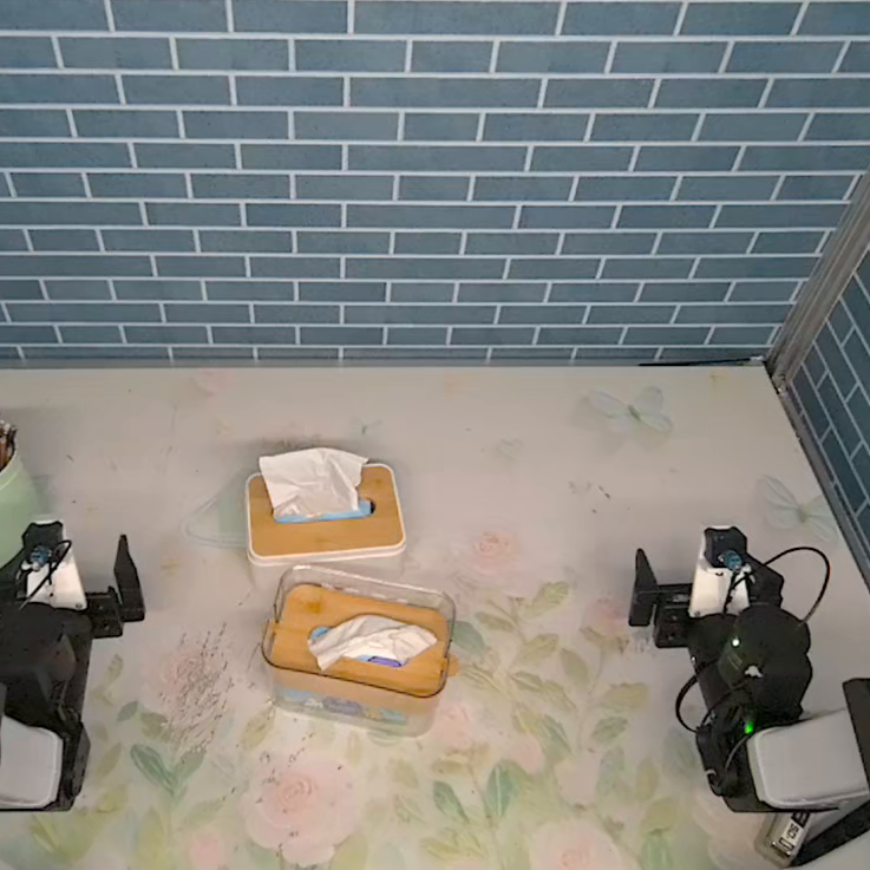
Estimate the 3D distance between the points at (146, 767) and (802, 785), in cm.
58.6
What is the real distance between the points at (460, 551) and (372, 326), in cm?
35.8
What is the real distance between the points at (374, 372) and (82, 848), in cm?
70.5
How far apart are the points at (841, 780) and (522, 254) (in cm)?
72.4
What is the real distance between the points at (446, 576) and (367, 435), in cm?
23.2
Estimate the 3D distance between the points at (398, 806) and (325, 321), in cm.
64.3
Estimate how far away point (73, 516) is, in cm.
107.2
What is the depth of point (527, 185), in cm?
104.6
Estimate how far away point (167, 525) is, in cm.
106.1
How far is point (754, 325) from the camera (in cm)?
122.8
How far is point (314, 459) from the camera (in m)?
0.96
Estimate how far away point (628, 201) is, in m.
1.07
